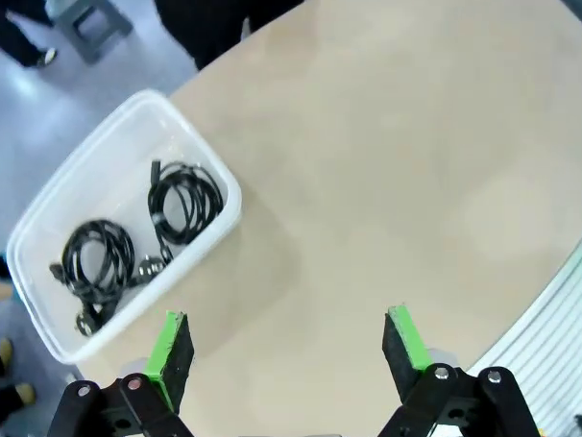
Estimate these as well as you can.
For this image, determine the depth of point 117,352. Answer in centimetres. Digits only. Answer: 46.2
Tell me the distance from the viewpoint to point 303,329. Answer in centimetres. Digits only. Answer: 44.3
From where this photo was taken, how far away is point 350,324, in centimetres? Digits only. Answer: 43.9
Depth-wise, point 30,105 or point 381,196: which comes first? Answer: point 381,196
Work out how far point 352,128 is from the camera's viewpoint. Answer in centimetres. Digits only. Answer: 47.9
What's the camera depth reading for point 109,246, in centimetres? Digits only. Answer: 43.5
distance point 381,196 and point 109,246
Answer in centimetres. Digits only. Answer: 38.1
